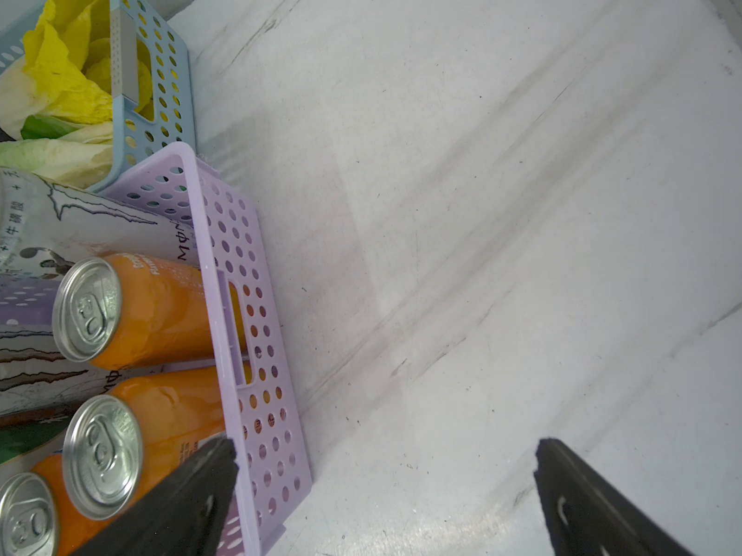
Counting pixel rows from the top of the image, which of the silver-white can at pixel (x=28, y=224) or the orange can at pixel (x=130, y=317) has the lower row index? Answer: The silver-white can
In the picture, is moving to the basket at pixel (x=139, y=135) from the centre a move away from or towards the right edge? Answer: Away from
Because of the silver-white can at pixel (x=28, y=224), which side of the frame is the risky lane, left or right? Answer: Left
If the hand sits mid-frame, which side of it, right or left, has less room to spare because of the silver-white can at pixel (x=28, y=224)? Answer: Left
